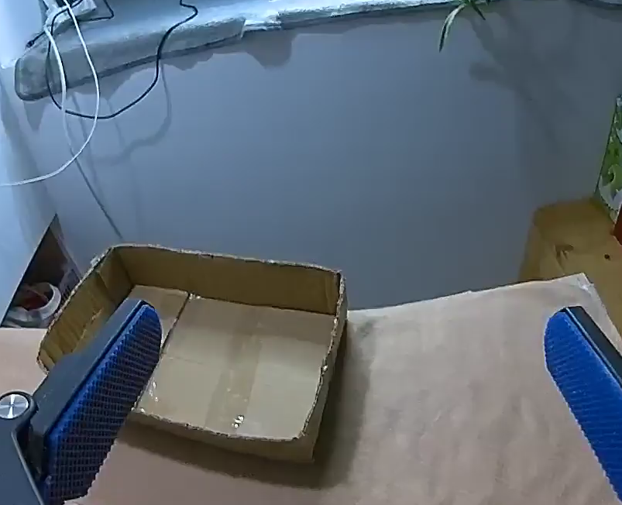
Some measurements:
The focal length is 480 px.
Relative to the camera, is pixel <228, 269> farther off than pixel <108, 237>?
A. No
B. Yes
A.
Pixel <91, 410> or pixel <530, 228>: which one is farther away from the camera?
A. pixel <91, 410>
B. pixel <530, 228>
B.
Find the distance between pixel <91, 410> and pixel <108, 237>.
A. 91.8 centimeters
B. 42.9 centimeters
A.
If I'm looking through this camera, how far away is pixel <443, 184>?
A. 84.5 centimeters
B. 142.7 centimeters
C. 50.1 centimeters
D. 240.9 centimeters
A.
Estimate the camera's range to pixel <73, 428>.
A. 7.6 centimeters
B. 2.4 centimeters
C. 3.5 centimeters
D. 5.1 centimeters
A.
